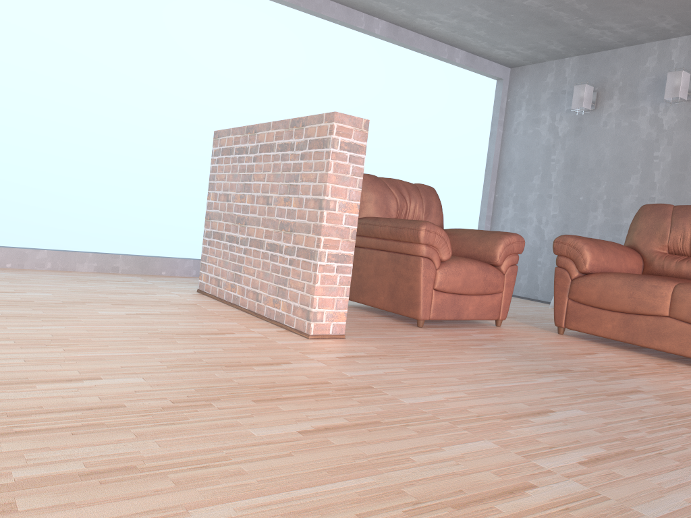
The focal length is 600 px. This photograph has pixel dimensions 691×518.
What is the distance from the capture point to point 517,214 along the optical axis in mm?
6375

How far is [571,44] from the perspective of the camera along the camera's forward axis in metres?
5.61

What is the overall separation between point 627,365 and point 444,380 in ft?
4.27

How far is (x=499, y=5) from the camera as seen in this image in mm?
4883

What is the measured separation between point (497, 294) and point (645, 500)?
2.53 m

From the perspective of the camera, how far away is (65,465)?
3.95ft

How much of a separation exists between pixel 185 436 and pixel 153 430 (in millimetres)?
84

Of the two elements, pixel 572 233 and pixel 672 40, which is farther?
pixel 572 233

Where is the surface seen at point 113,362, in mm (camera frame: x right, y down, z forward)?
(-778, 347, 2002)

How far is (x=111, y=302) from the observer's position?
3.15 metres

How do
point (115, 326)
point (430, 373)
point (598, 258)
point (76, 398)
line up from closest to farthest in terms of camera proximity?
1. point (76, 398)
2. point (430, 373)
3. point (115, 326)
4. point (598, 258)

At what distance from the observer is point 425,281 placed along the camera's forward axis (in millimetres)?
3457

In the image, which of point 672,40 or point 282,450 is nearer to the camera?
point 282,450

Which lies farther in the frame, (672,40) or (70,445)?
(672,40)

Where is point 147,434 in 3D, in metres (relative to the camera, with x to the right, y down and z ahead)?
(-0.47, 0.42, 1.42)

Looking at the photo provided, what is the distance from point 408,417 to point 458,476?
41 cm

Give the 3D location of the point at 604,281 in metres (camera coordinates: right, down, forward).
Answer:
(1.58, 0.14, 3.64)

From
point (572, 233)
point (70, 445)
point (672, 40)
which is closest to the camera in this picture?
point (70, 445)

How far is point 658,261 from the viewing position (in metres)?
4.01

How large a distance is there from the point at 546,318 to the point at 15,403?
4.06 metres

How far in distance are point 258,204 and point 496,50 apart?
150 inches

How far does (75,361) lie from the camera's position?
6.43 feet

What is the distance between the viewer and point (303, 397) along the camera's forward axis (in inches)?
73.0
